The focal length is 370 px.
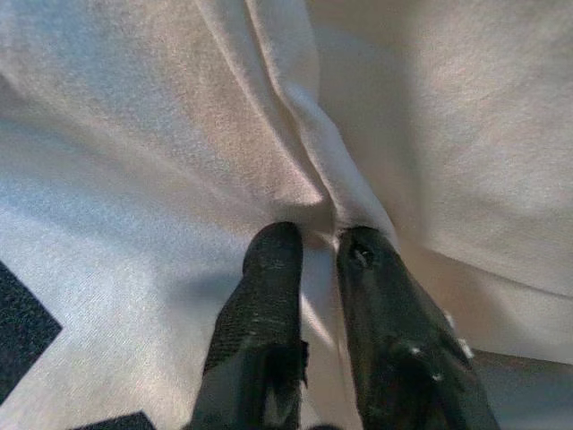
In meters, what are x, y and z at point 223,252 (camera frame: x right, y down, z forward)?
(-0.017, 0.010, 0.099)

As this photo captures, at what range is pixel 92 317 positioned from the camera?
0.101 m

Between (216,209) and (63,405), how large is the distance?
2.83 inches

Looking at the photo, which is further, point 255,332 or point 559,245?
point 559,245

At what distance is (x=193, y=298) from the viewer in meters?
0.103

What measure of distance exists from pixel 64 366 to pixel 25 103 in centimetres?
7.1

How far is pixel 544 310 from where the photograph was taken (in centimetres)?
11.2

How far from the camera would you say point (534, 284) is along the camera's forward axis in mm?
97

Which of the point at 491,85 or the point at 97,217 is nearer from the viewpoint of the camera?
the point at 491,85

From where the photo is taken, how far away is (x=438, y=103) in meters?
0.072

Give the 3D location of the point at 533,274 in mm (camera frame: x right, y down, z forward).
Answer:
(67, 16, 98)

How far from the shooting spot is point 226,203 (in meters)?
0.089

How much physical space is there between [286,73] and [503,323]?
11.7cm

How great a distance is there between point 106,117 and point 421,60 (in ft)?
0.200

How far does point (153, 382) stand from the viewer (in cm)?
10.1

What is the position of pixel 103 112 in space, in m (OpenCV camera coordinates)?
(-0.035, -0.020, 0.069)

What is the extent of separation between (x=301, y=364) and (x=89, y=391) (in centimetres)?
7.2

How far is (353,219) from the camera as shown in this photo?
0.273 feet

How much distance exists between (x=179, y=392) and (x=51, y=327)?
4.0cm

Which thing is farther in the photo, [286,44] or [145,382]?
[145,382]

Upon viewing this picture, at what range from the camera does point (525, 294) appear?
11.0cm
